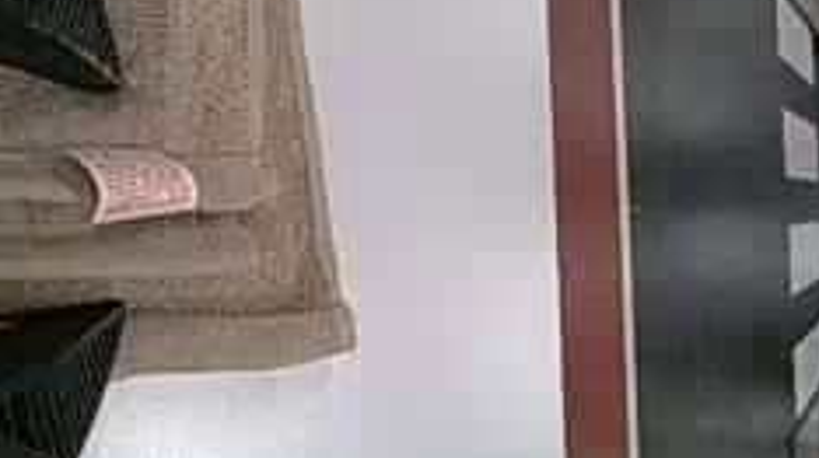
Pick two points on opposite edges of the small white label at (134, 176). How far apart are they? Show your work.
Real span ≈ 1.8 cm
Endpoints: (134, 152), (134, 218)
Apparent span = 218 - 152 = 66 px
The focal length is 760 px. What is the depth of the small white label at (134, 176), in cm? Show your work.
Distance from the camera = focal length · real span / apparent span = 760 · 1.8 / 66 = 20.7 cm
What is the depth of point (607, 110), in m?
2.872
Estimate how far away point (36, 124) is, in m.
0.192
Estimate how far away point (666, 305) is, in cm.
337.8
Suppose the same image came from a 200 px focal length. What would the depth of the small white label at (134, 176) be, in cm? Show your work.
Distance from the camera = focal length · real span / apparent span = 200 · 1.8 / 66 = 5.5 cm
